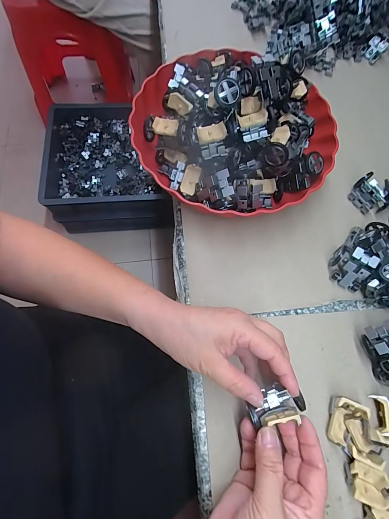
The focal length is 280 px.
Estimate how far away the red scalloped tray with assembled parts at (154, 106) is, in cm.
34.7
